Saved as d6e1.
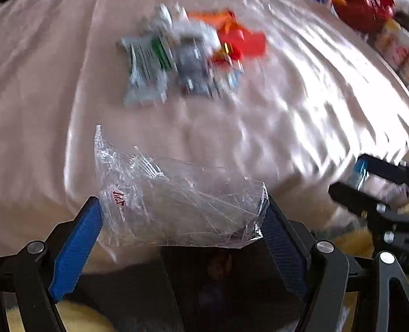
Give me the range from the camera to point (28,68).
22.4 cm
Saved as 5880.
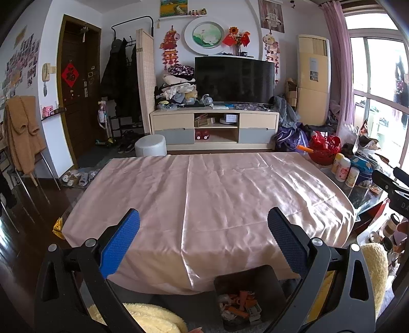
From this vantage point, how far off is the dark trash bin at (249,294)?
43.9 cm
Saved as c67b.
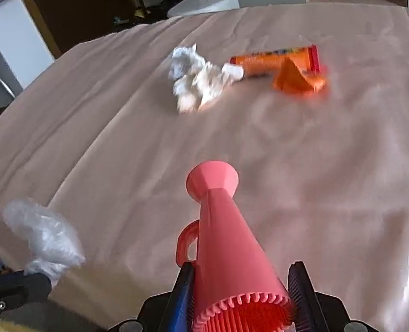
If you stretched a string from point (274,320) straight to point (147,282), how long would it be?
12.6 cm
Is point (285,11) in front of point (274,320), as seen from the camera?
No
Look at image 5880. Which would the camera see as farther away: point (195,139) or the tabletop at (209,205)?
Point (195,139)
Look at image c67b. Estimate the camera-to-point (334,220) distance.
18.3 cm
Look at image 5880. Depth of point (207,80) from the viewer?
178.6 cm
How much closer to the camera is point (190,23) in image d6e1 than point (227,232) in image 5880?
13.7 cm
